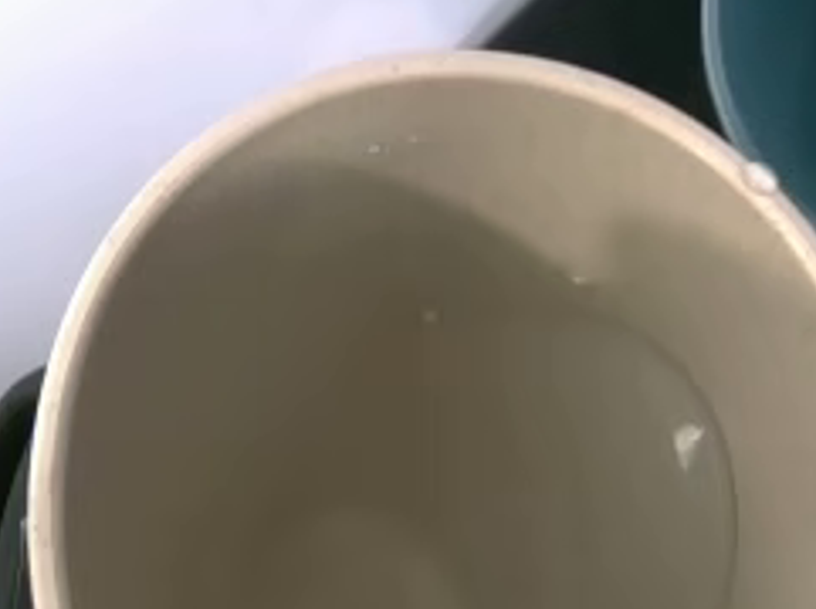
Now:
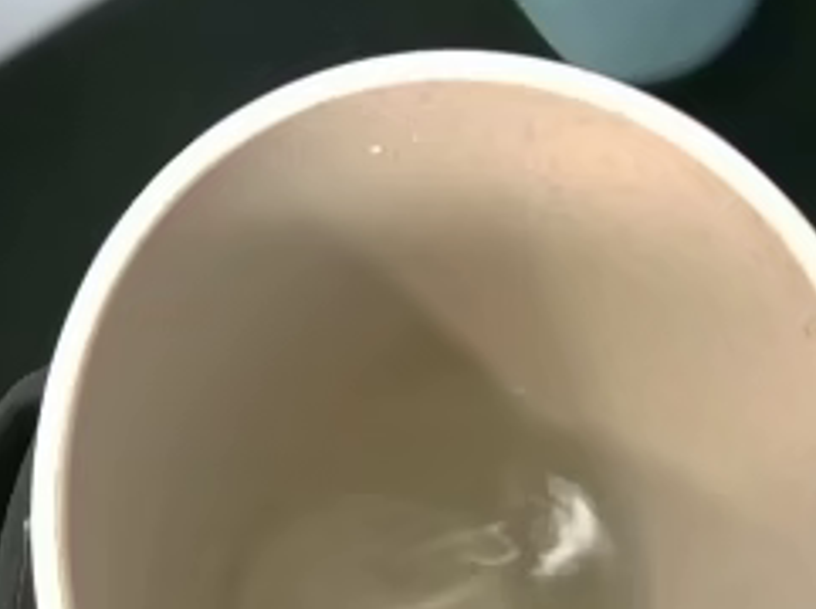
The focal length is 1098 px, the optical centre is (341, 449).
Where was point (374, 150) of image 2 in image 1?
moved
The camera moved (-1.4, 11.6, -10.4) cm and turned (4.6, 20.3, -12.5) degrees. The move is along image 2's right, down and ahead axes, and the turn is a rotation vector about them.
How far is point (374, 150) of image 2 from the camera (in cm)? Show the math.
Same point in image 1: it moved, so can't triangulate
Depth by eye ≈ 9.5 cm
